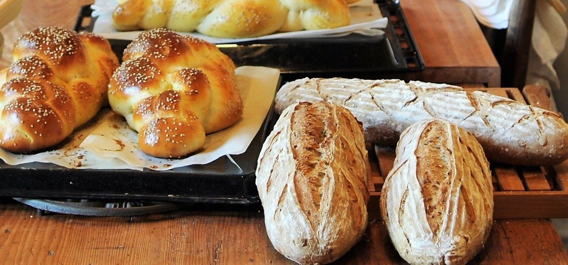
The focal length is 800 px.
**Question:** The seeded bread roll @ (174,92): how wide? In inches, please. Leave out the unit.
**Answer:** 6.4

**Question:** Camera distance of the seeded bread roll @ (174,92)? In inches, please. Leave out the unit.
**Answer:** 40.0

